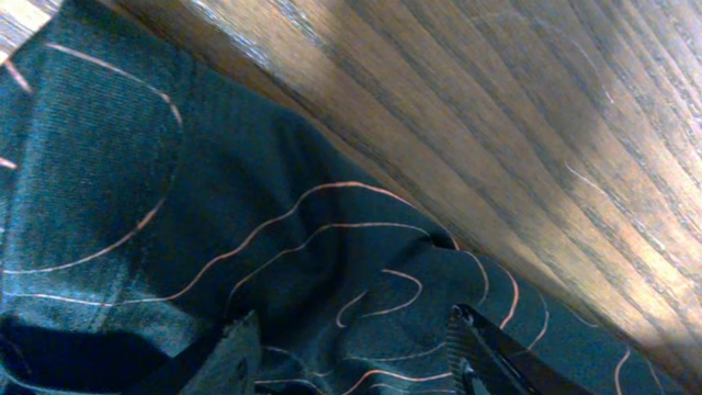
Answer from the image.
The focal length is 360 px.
Query: how far to strafe and how far to raise or lower to aim at the fabric at x=193, y=217
Tell me briefly.
Result: The move is 1.3 inches left and 1.4 inches up.
